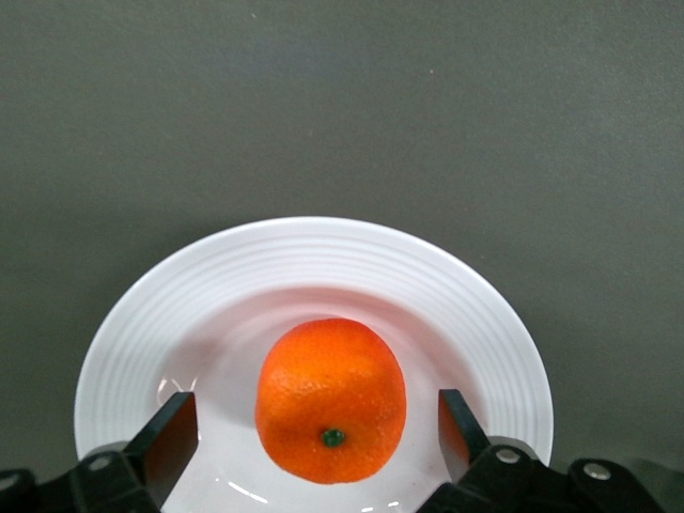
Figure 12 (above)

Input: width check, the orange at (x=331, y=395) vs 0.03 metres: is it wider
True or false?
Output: true
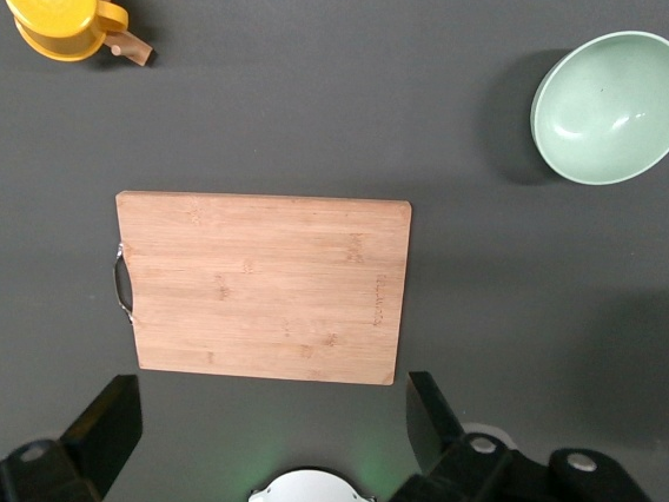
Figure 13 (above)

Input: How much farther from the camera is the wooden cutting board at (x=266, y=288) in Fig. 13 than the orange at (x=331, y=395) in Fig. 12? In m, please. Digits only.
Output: 0.390
